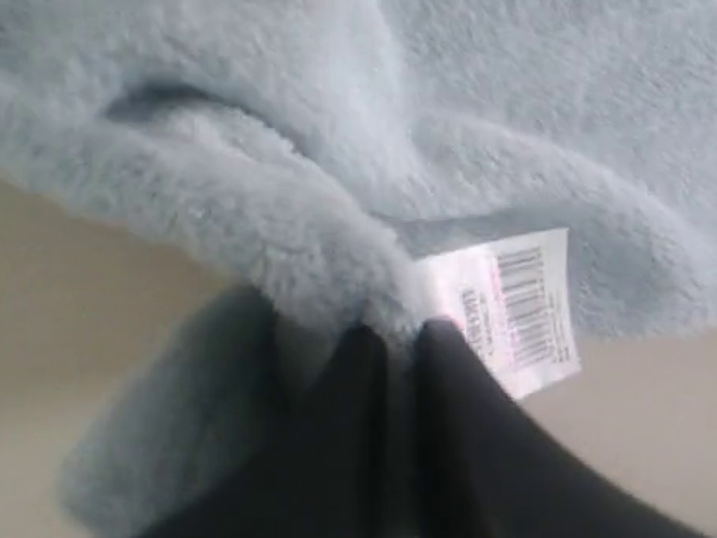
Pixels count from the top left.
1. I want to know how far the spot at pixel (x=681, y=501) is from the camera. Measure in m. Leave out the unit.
0.338
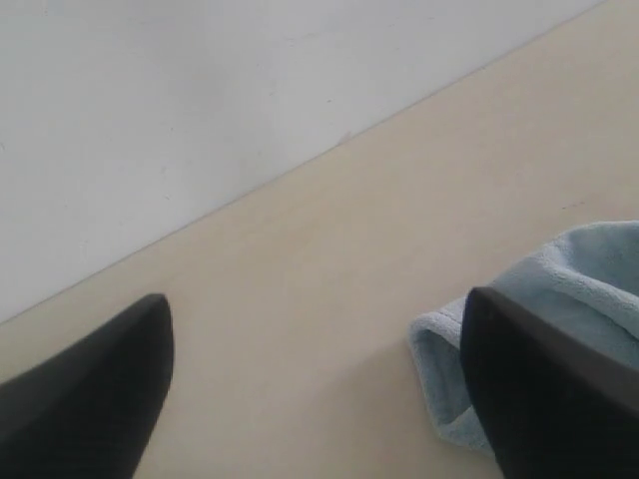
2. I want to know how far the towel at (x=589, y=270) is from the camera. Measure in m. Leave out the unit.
0.382
